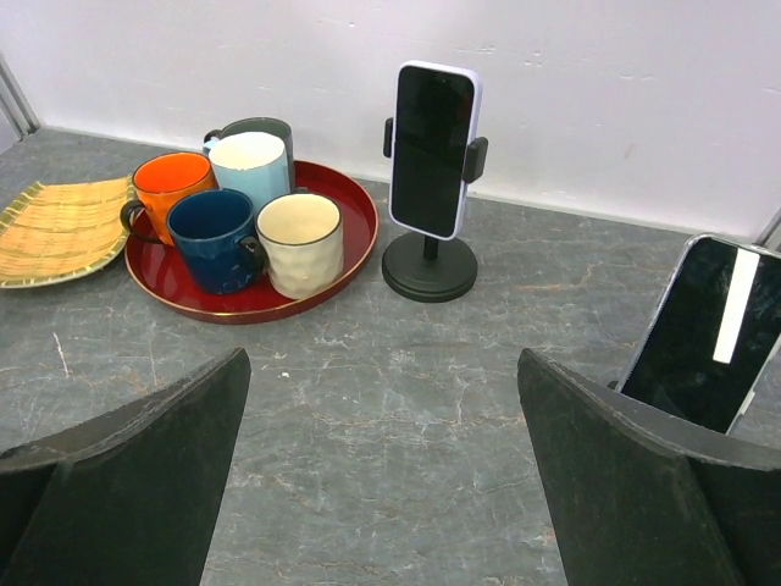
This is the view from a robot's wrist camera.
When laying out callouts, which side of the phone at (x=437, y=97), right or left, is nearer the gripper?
Left

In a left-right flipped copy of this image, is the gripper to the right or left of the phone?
Right

